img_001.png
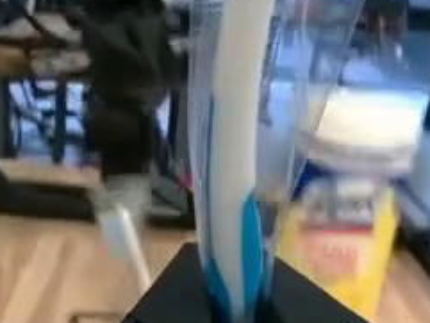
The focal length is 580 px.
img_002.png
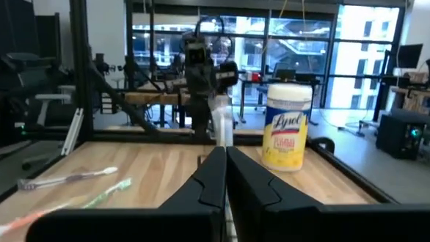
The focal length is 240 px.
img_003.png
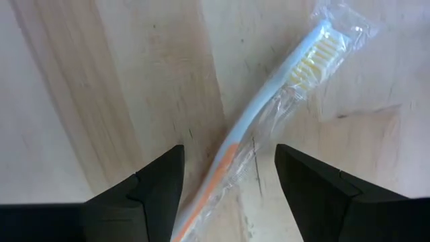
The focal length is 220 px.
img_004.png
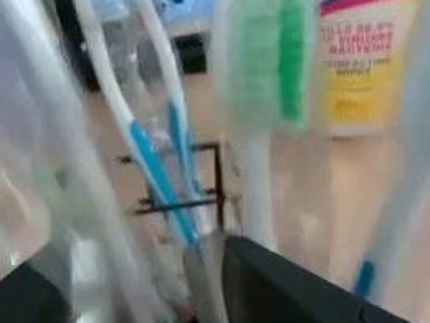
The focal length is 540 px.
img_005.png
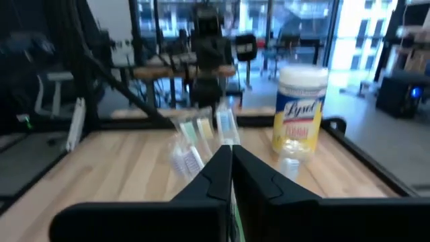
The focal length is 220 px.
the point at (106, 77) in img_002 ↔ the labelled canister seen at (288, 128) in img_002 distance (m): 1.87
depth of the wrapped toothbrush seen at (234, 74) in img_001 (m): 0.08
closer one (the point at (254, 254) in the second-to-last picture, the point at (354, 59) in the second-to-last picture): point at (254, 254) in the second-to-last picture
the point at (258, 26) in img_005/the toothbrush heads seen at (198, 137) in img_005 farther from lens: point at (258, 26) in img_005
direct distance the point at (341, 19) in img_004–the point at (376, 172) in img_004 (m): 0.11
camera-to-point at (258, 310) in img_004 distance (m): 0.09
